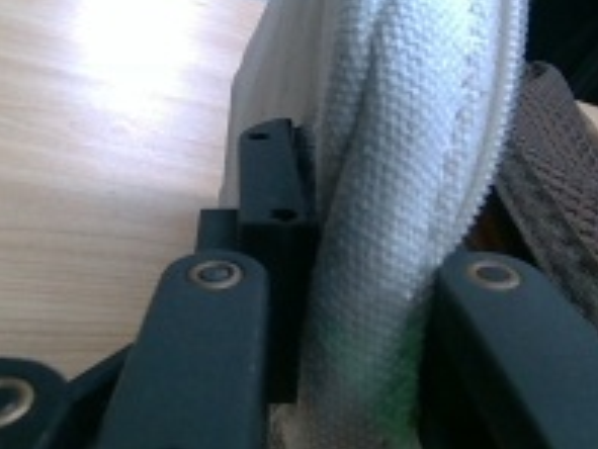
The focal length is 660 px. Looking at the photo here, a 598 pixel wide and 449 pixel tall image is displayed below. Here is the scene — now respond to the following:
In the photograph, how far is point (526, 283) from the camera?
7.7 cm

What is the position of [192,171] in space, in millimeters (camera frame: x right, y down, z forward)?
(-51, -26, 313)

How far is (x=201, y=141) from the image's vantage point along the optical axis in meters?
0.334

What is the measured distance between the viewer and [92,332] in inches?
8.81

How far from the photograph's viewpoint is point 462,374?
0.237ft

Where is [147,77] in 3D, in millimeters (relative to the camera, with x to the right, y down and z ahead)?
(-83, -80, 353)

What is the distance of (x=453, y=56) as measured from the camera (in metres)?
0.086

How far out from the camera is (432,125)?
0.084 meters

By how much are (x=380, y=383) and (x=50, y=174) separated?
217 millimetres

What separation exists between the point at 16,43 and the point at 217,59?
123 mm

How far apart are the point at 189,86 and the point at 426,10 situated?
0.295 meters

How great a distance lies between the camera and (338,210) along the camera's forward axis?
87 mm

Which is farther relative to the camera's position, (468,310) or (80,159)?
(80,159)

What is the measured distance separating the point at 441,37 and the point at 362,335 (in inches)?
1.57

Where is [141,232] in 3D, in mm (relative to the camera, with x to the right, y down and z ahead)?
(-64, 3, 267)

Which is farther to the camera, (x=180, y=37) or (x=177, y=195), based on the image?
(x=180, y=37)

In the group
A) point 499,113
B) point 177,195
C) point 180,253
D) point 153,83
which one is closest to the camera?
point 499,113

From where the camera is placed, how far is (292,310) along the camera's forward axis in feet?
0.294

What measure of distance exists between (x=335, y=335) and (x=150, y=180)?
221 mm

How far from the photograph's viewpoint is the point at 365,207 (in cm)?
8.4

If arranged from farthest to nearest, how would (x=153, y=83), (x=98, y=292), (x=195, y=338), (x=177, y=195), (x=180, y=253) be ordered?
(x=153, y=83) → (x=177, y=195) → (x=180, y=253) → (x=98, y=292) → (x=195, y=338)

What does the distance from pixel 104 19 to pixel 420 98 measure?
1.112 feet

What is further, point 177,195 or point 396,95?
point 177,195
